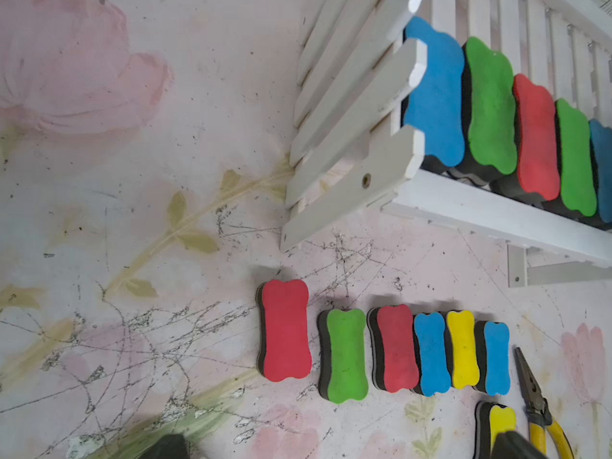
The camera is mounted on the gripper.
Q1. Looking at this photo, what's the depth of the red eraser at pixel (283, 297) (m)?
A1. About 0.247 m.

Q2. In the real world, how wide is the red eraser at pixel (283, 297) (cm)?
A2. About 3.4 cm.

